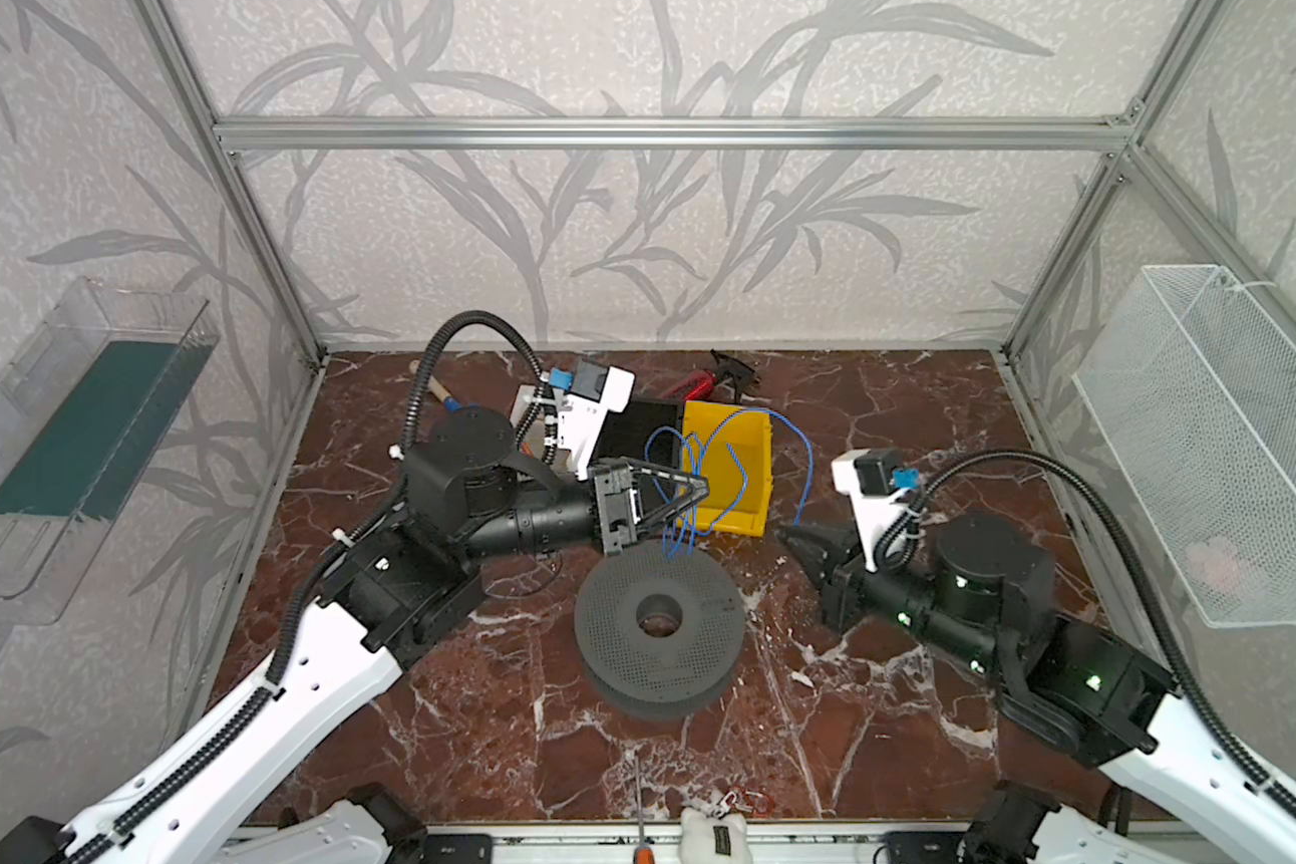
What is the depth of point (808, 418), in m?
1.172
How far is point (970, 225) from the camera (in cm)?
111.0
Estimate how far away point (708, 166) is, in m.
1.033
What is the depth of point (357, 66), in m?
0.915
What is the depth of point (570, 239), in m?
1.120
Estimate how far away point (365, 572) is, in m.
0.491
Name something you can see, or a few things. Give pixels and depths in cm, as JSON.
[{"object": "pink object in basket", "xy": [1209, 560], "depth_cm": 74.9}, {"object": "white plastic part", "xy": [715, 849], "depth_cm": 73.5}, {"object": "aluminium frame profile", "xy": [234, 135], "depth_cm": 95.7}, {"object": "white wire mesh basket", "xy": [1276, 490], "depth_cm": 63.3}]
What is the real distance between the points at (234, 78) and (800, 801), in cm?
108.7
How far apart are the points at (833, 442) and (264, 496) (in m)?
0.863
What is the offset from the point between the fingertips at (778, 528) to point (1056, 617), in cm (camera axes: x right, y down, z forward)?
17.4, 4.3, -13.9
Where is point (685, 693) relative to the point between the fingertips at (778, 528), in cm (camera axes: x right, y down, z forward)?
-7.6, 20.3, 13.3
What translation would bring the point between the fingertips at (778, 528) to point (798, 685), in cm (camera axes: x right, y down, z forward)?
6.5, 22.1, 20.6
